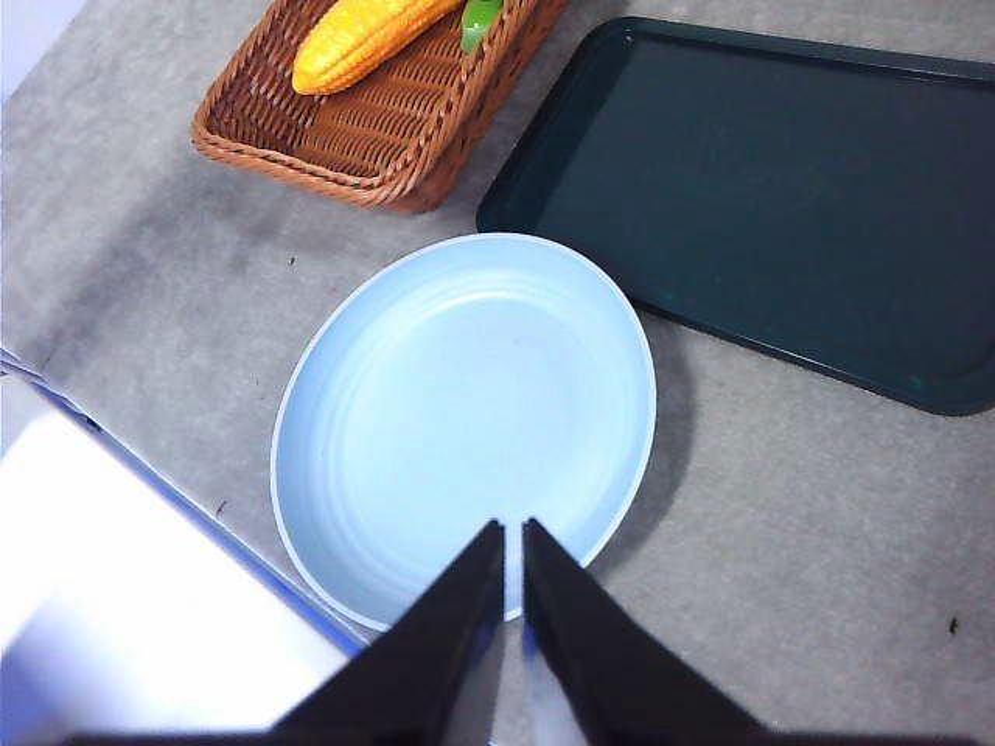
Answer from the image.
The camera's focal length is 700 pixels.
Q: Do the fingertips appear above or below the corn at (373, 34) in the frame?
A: below
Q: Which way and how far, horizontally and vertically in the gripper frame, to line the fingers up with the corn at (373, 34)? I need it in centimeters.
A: 8.7 cm left, then 10.9 cm up
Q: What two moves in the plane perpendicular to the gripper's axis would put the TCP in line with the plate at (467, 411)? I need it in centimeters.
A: 2.2 cm left, then 7.5 cm down
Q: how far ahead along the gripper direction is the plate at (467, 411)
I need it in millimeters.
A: roughly 219 mm
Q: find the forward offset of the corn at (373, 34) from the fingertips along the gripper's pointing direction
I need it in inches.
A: roughly 15.4 in
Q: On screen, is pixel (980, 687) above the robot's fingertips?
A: no
